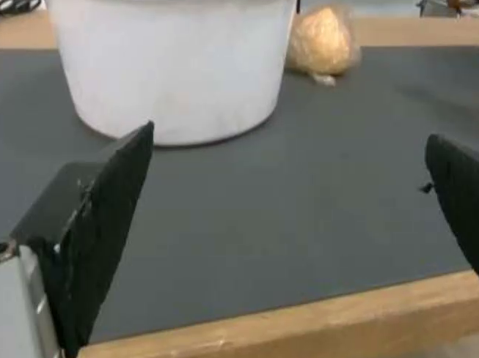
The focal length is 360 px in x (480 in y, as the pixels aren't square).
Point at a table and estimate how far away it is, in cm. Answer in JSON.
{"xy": [290, 334], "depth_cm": 15.5}
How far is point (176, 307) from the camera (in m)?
0.157
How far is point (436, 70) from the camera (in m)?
0.470
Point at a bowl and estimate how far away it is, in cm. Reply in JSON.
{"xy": [170, 48], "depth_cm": 23.0}
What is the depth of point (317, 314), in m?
0.162
